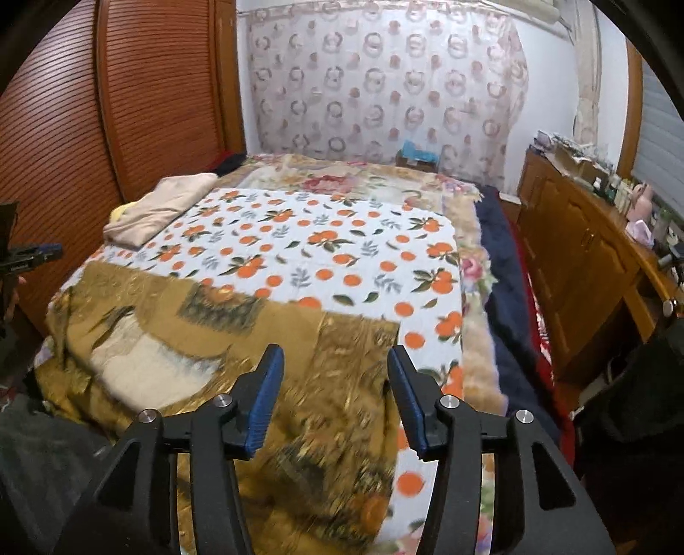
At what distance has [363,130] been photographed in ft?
6.155

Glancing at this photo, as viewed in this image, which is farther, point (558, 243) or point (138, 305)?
point (558, 243)

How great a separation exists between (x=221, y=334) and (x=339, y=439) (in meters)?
0.145

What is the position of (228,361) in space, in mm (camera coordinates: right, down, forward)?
(-94, 68, 208)

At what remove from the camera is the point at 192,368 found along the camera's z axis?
0.202 meters

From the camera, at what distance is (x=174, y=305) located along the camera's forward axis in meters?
0.254

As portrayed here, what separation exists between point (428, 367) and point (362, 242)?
0.206m

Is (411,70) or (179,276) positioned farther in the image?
(411,70)

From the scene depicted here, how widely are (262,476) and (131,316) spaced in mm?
238

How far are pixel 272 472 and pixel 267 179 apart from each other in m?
1.336

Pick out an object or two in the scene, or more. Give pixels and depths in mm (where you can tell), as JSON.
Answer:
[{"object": "garment", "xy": [214, 342], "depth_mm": 223}, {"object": "folded beige cloth", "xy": [158, 209], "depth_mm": 427}, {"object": "cluttered wooden dresser", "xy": [577, 265]}]

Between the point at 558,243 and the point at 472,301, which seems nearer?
the point at 472,301

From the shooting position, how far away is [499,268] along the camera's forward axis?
29.11 inches

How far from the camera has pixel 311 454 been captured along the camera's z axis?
0.150 metres

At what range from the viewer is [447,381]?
0.210m

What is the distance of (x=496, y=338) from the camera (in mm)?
548

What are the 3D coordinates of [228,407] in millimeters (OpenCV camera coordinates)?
(-33, 38, 70)

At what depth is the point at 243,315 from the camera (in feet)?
0.814
